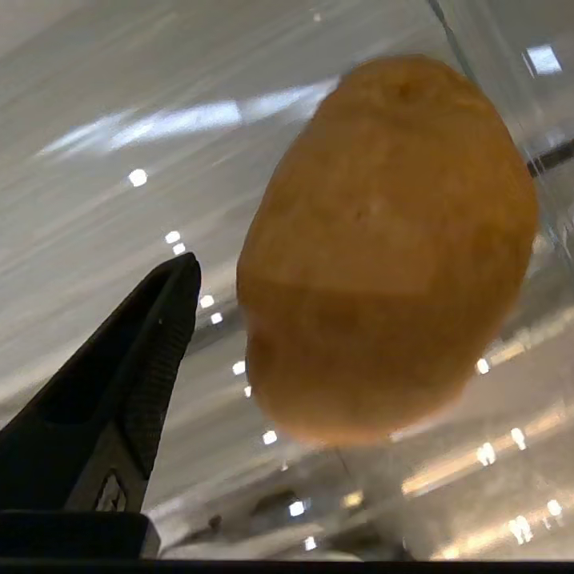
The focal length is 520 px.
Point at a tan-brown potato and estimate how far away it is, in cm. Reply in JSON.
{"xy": [385, 254], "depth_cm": 9.5}
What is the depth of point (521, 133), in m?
0.182
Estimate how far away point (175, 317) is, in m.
0.104
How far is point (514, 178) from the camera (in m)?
0.104
